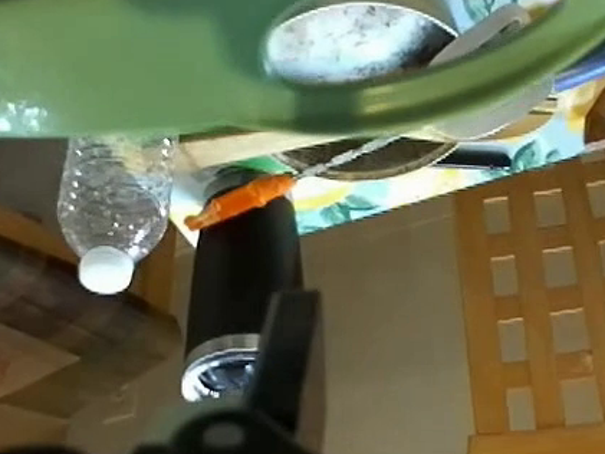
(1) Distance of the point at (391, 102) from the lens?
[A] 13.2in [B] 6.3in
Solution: [B]
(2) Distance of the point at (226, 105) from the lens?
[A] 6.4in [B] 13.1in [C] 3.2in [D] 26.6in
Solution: [A]
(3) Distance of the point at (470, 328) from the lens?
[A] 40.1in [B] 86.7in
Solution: [A]
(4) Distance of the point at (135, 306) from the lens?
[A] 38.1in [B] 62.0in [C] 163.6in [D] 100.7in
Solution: [B]
